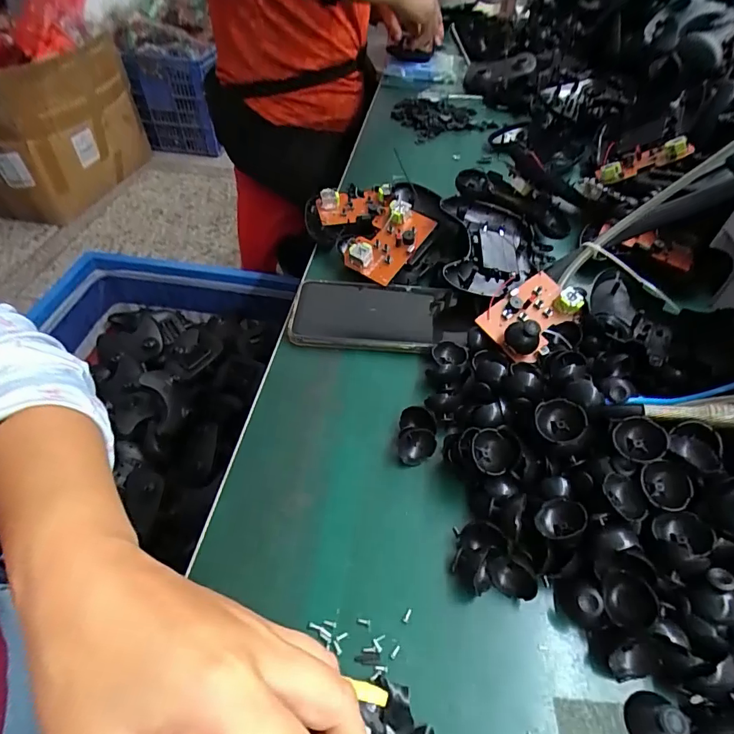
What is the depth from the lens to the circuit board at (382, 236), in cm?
45.7
